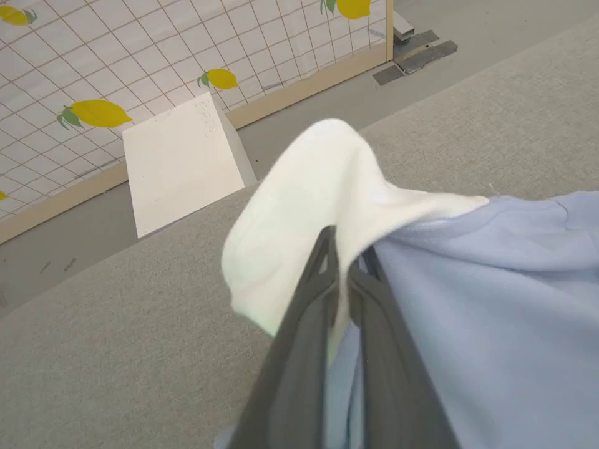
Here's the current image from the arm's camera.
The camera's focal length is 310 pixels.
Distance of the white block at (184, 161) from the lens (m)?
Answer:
approx. 0.640 meters
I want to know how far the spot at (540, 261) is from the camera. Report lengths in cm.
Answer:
approx. 18.6 centimeters
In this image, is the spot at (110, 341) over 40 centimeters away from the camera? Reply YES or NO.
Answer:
NO
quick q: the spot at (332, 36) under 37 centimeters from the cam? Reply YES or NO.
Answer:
NO
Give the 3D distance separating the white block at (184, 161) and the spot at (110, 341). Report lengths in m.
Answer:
approx. 0.436 meters
